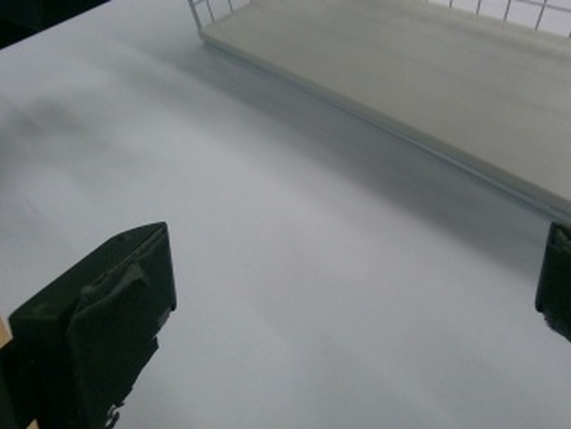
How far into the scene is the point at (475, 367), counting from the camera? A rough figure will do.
It's roughly 168 mm from the lens.
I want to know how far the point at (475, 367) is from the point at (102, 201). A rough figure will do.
Somewhere around 252 mm.
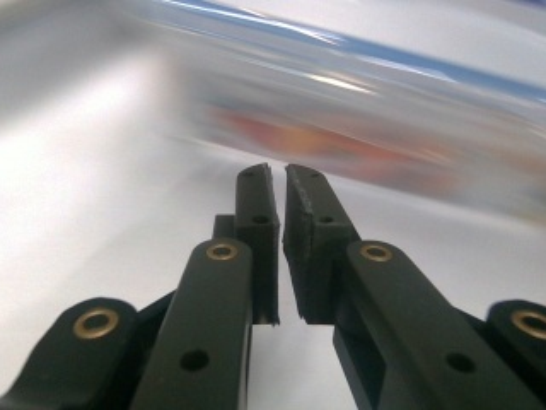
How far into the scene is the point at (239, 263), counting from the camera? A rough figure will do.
It's roughly 73 mm from the lens.
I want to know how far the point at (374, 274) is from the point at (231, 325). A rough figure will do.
Somewhere around 29 mm.
